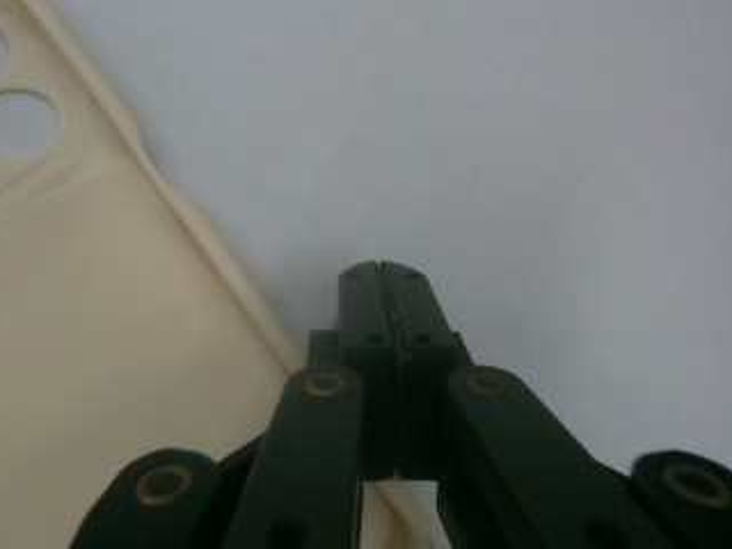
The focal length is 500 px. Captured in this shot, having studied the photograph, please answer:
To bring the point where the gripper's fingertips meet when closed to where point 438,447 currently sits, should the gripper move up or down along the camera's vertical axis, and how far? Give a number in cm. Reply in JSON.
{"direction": "down", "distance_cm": 1.9}

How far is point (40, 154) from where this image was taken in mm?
88

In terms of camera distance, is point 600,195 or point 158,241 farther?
point 600,195

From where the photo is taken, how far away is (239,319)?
9.1cm

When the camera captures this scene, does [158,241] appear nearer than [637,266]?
Yes

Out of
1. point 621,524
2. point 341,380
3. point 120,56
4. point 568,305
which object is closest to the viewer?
point 621,524

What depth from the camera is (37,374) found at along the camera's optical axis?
0.078m

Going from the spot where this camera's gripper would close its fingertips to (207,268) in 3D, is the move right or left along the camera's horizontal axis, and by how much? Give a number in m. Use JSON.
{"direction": "left", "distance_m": 0.032}

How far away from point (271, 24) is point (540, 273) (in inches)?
3.85

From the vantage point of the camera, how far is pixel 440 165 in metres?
0.134

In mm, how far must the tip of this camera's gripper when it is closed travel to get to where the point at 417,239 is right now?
24

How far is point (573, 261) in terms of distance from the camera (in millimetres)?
141

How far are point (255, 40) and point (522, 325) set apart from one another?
3.99 inches

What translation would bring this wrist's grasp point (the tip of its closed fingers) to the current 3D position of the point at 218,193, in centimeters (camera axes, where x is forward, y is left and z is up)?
(0.4, 3.8, 2.6)

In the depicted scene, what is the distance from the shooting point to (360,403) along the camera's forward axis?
66mm

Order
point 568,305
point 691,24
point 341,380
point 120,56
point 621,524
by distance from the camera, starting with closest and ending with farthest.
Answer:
point 621,524
point 341,380
point 120,56
point 568,305
point 691,24

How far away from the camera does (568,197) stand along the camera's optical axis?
5.75 inches

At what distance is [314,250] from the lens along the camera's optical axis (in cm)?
11.4

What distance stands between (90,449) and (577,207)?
0.135 meters

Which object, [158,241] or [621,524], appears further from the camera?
[158,241]

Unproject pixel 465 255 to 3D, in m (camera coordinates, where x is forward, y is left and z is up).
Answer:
(0.131, -0.026, 0.005)

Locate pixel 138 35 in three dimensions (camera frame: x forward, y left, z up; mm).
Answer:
(115, 55, 58)

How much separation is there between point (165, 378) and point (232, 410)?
0.042 ft

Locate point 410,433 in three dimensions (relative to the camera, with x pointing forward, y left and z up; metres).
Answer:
(0.075, -0.007, -0.024)

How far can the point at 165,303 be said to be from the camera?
8.8 centimetres

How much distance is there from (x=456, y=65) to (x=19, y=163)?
11.4 cm

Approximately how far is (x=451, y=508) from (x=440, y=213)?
0.262ft
